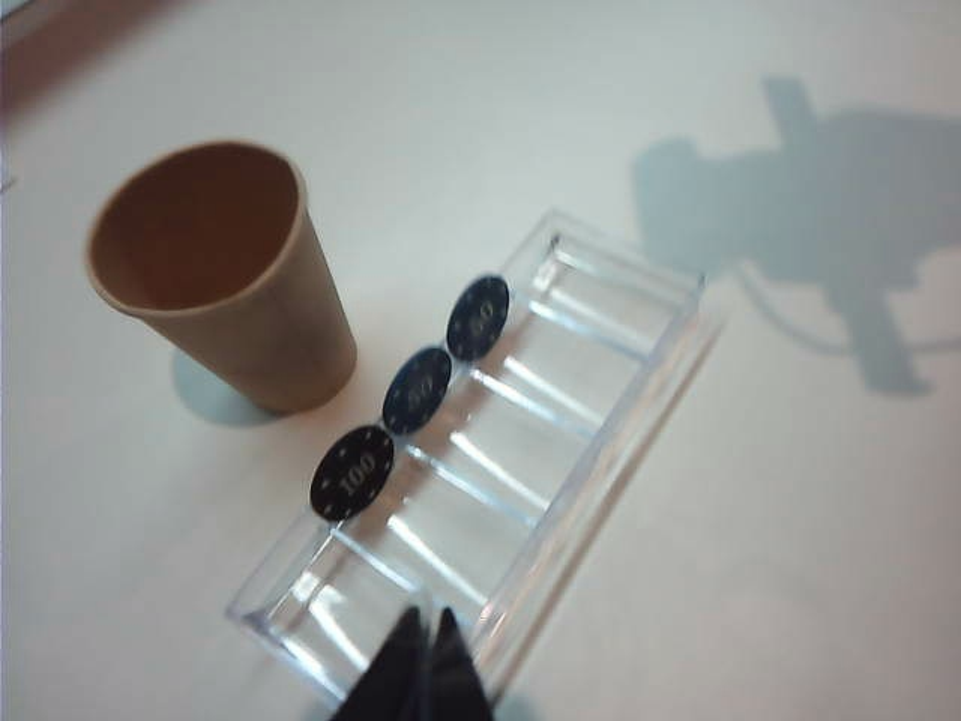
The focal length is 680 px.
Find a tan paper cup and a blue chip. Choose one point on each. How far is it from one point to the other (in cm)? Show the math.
Tan paper cup: at (204, 248), depth ≈ 25.6 cm
Blue chip: at (478, 316), depth ≈ 27.4 cm
Difference in the image plane ≈ 10.4 cm
Depth difference = 27.4 − 25.6 = 1.8 cm
Straight-line distance = √(difference in the image plane² + depth difference²) = √(10.4² + 1.8²) = 10.6 cm
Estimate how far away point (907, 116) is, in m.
0.34
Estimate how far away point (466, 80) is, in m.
0.39
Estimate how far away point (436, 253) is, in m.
0.33
